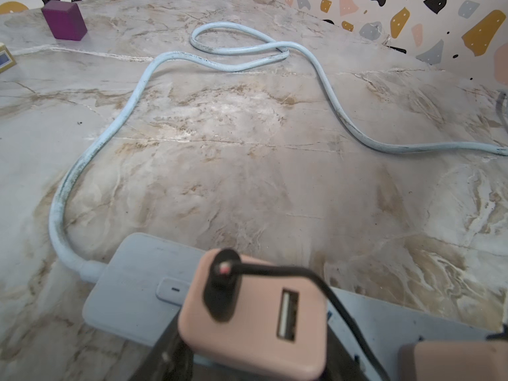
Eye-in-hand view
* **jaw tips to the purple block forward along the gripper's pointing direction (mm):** 255
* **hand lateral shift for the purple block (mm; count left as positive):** 217
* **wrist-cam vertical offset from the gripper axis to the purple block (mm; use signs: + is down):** -135
